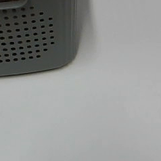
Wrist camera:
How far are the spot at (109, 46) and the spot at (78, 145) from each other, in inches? 7.1
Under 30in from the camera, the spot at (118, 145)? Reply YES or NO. YES
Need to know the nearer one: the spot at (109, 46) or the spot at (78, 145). spot at (78, 145)
